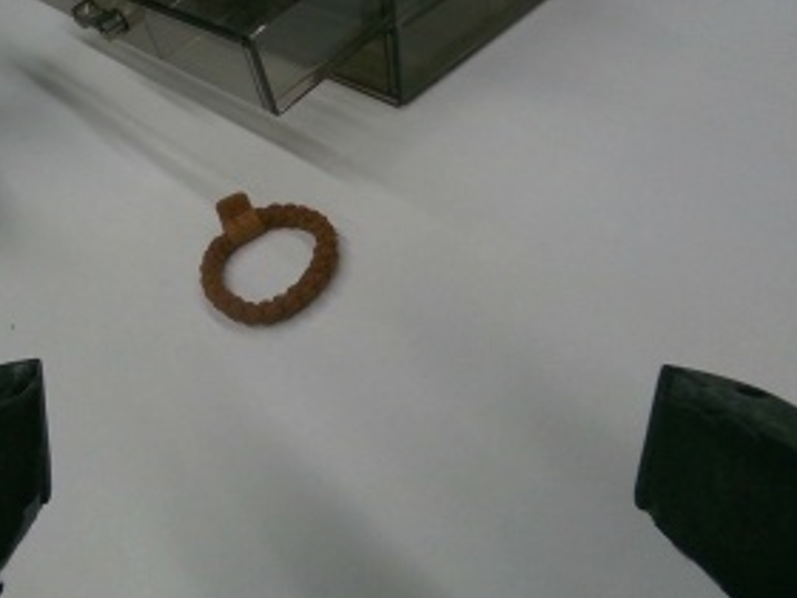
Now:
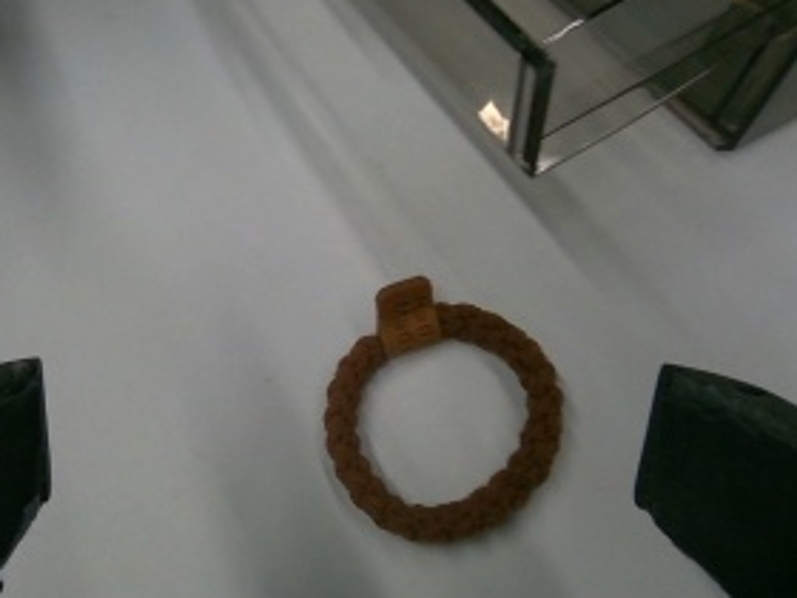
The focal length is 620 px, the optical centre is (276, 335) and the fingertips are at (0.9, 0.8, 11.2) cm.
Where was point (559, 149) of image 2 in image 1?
[288, 100]
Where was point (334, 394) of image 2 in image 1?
[205, 269]
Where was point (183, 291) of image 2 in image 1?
[102, 255]
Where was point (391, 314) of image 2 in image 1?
[228, 217]
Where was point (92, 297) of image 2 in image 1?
[43, 277]
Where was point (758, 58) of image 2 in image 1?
[387, 49]
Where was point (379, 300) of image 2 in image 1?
[219, 209]
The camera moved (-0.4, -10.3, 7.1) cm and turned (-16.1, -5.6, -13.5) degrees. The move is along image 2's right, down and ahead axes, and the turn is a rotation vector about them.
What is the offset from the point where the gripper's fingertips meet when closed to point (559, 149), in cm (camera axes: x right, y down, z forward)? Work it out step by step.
Same point in image 1: (288, 100)
Lens distortion: small
With the camera's turn undone = (288, 100) rotated by (16.1, 5.6, 13.5) degrees = (444, -113)
Parallax in y = -113 − 149 = -262 px
Pixels from centre = -113 − 335 = -448 px
Depth = (focal length × move down − pixels from centre × move ahead) ÷ parallax = (620 × (-10.3) − (-448) × 7.1) ÷ (-262) = (-6386 − (-3180.8)) ÷ (-262) = -3205.2 ÷ (-262) = 12.2 cm
Right of the camera = (x − centre x) × depth ÷ focal length = (559 − 276) × 12.2 ÷ 620 = 5.6 cm
Down from the camera = (y − centre y) × depth ÷ focal length = (149 − 335) × 12.2 ÷ 620 = -3.7 cm
From the fingertips = (right, down, depth) − fingertips = (5.6, -3.7, 12.2) − (0.9, 0.8, 11.2) = (4.7, -4.5, 1.0) cm
Between the fingers? no
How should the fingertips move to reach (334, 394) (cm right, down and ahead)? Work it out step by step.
Same point in image 1: (205, 269)
Lens distortion: small
With the camera's turn undone = (205, 269) rotated by (16.1, 5.6, 13.5) degrees = (303, 76)
Parallax in y = 76 − 394 = -318 px
Pixels from centre = 76 − 335 = -259 px
Depth = (focal length × move down − pixels from centre × move ahead) ÷ parallax = (620 × (-10.3) − (-259) × 7.1) ÷ (-318) = (-6386 − (-1838.9)) ÷ (-318) = -4547.1 ÷ (-318) = 14.3 cm
Right of the camera = (x − centre x) × depth ÷ focal length = (334 − 276) × 14.3 ÷ 620 = 1.3 cm
Down from the camera = (y − centre y) × depth ÷ focal length = (394 − 335) × 14.3 ÷ 620 = 1.4 cm
From the fingertips = (right, down, depth) − fingertips = (1.3, 1.4, 14.3) − (0.9, 0.8, 11.2) = (0.4, 0.6, 3.1) cm
Between the fingers? no
